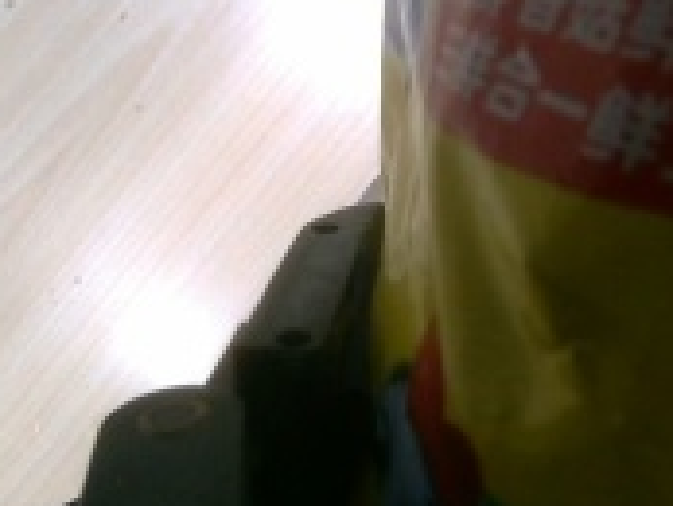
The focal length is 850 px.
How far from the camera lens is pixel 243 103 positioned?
0.311 meters

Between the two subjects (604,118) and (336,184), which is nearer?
(604,118)

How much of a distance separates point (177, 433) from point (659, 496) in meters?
0.040

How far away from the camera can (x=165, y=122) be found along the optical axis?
0.941 ft

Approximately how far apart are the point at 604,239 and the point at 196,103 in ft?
0.832

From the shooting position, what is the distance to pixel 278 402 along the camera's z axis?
0.266 ft

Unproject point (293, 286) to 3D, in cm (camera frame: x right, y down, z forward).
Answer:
(-0.4, 0.3, 9.3)

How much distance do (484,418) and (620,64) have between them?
0.027 meters

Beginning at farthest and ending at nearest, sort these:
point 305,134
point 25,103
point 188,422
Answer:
point 305,134
point 25,103
point 188,422

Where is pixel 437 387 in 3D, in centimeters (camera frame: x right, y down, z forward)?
(0.8, 1.0, 6.6)

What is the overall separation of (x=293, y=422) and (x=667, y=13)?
0.051m

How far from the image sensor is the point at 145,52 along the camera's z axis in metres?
0.261

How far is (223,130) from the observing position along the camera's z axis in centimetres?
31.2

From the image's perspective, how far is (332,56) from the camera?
13.10 inches

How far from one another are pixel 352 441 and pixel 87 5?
0.188 meters

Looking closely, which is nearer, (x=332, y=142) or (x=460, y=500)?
(x=460, y=500)

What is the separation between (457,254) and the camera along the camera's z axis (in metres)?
0.062

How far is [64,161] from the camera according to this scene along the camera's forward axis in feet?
0.871

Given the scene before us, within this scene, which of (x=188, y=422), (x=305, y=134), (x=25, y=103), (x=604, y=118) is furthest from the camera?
(x=305, y=134)

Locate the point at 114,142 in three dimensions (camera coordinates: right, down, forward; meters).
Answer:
(-0.067, -0.035, 0.275)

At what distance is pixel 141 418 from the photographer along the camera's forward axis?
0.252 ft

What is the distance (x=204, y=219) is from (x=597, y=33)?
0.970 ft

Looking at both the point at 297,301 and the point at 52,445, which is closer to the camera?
the point at 297,301
